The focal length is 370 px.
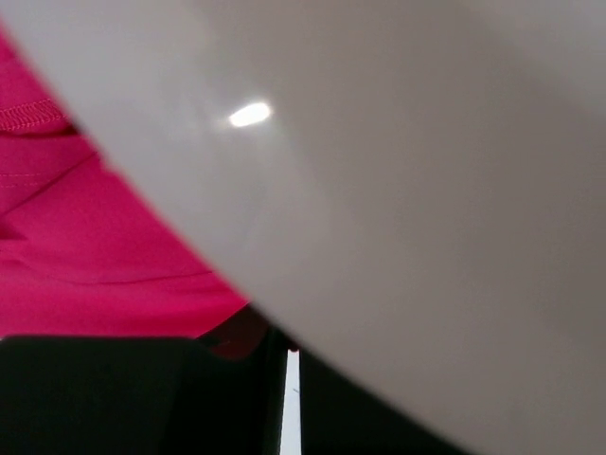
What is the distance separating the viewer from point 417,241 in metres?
0.138

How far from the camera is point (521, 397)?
0.031 metres

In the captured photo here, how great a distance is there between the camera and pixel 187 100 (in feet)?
0.460

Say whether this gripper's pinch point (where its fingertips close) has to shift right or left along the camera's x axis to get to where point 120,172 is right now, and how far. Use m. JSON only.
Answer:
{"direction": "left", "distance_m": 0.076}

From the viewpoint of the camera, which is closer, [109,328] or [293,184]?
[293,184]

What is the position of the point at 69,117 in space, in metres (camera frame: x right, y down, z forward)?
(-0.095, -0.042, 0.144)

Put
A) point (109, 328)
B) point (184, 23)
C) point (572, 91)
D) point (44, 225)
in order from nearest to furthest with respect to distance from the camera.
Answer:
1. point (572, 91)
2. point (184, 23)
3. point (44, 225)
4. point (109, 328)

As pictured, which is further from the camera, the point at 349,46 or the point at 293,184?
the point at 293,184

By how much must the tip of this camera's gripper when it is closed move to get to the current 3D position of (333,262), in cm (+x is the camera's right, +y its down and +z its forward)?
(1.5, -0.4, 0.2)

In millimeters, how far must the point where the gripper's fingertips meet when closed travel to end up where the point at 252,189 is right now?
38

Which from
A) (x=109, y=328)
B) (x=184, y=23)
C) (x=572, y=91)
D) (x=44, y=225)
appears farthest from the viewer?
(x=109, y=328)

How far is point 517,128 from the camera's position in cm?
11.1

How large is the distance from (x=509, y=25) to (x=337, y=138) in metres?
0.059

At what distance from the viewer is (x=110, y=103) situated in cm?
14.2

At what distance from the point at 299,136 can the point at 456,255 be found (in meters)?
0.072

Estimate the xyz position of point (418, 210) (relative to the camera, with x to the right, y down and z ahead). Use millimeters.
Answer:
(38, -5, 132)

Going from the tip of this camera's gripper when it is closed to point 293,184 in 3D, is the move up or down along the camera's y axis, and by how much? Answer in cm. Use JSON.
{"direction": "up", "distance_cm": 3.5}

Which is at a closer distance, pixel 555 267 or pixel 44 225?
pixel 555 267

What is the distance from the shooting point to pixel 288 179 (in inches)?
5.62

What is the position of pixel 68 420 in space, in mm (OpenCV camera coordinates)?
(-20, 16, 30)

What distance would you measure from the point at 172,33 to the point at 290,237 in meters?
0.086

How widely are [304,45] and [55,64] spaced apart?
9.4cm

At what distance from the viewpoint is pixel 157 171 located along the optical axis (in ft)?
0.507

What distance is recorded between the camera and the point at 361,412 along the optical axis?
30 mm

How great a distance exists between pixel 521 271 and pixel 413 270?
38 millimetres

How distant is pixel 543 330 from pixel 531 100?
8.8 cm

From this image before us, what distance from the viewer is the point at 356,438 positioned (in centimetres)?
2.9
